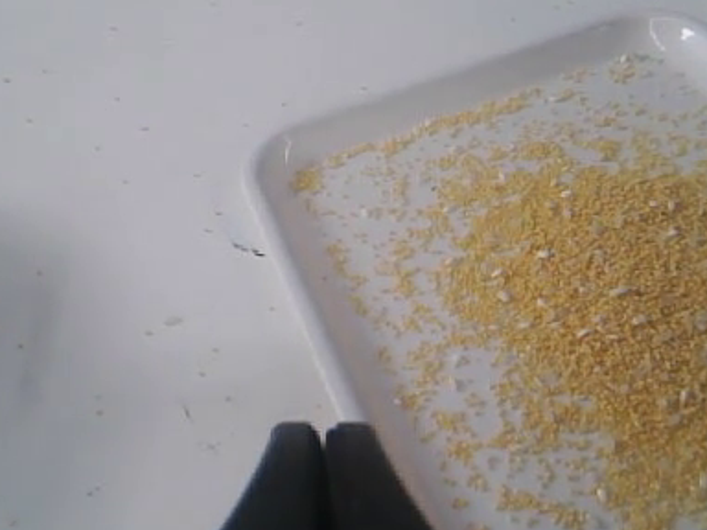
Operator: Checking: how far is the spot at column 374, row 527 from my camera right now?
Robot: 8.9 cm
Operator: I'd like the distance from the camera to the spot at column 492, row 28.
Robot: 40.3 cm
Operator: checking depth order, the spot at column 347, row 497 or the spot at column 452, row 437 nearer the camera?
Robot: the spot at column 347, row 497
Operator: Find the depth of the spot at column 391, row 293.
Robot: 30.3 cm
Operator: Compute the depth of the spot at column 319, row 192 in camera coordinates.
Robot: 34.0 cm
